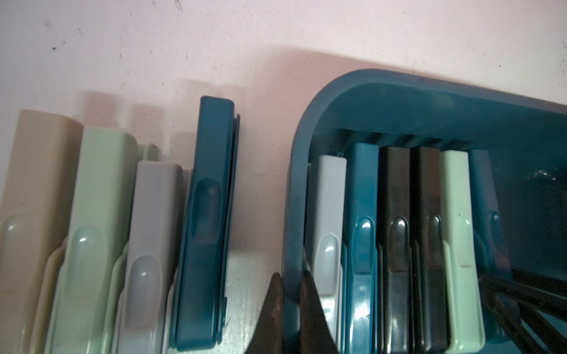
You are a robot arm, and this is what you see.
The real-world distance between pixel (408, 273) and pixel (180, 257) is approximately 6.0 inches.
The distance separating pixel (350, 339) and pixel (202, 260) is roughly 4.2 inches.
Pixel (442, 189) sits 6.1 inches from the camera.
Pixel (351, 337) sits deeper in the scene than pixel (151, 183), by 0.9 inches.
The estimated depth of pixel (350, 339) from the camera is 5.1 inches.
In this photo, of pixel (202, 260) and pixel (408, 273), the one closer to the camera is pixel (202, 260).
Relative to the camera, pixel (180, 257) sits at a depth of 4.3 inches.
